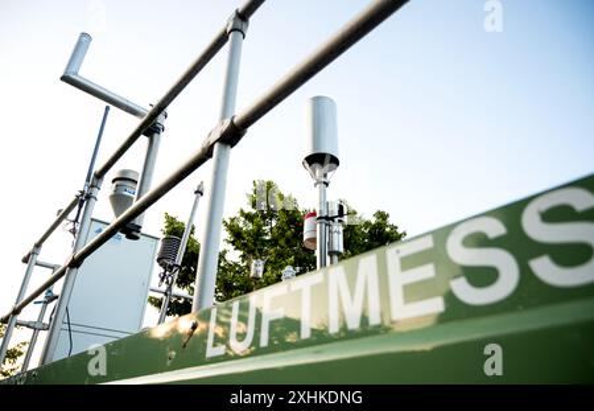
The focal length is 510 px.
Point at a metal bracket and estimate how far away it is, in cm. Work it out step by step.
Pixel: (223, 135)
Edge pixels: (202, 146), (238, 127)
Size in the image = sqrt((238 - 202)**2 + (146 - 127)**2) = 41 px
Actual size ~ 12.7 cm
Distance from the camera = focal length * actual size / size in the image = 510 * 12.7 / 41 = 158.0 cm
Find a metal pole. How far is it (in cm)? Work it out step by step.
Pixel: (218, 179)
Edge pixels: (199, 308), (236, 15)
Size in the image = sqrt((236 - 199)**2 + (308 - 15)**2) = 295 px
Actual size ~ 89.5 cm
Distance from the camera = focal length * actual size / size in the image = 510 * 89.5 / 295 = 154.7 cm
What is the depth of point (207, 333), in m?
1.272
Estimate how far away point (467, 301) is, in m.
0.937
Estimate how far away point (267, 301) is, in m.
1.187
